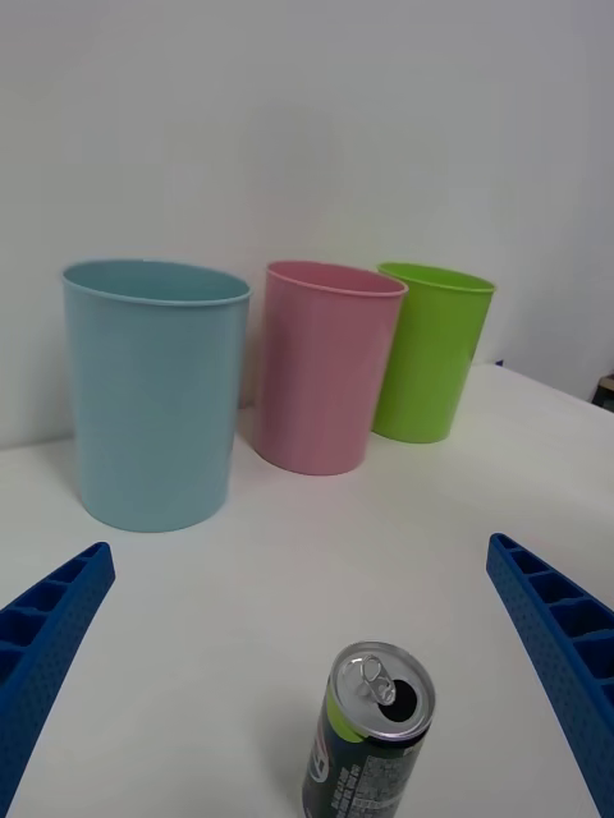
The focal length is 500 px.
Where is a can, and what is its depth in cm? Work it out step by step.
Pixel: (371, 731)
Edges: (317, 723), (420, 748)
Span in pixels = sqrt((420 - 317)^2 + (748 - 723)^2) = 106 px
Real span ≈ 5.2 cm
Depth = focal length * real span / span in pixels = 500 * 5.2 / 106 = 24.5 cm
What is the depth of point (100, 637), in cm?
36.5
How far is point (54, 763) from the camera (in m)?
0.29
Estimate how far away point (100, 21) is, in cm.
45.3
